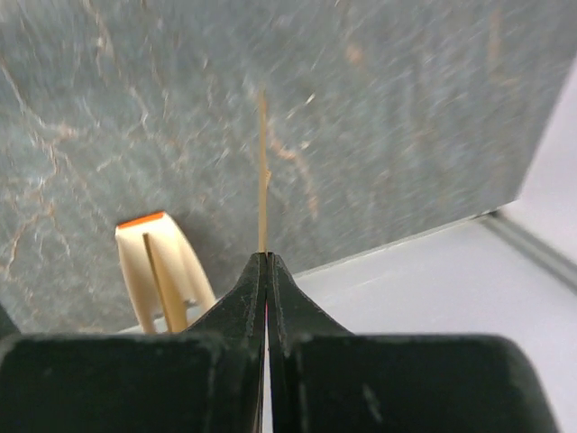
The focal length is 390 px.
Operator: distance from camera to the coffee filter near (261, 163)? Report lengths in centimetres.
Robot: About 39.2 cm
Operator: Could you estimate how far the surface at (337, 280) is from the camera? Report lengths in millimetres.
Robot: About 568 mm
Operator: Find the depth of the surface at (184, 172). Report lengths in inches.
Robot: About 14.2 in
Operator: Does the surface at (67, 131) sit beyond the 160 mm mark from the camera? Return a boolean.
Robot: True
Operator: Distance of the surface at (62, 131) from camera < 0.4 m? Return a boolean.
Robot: True
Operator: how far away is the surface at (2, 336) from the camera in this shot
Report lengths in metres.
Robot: About 0.382 m
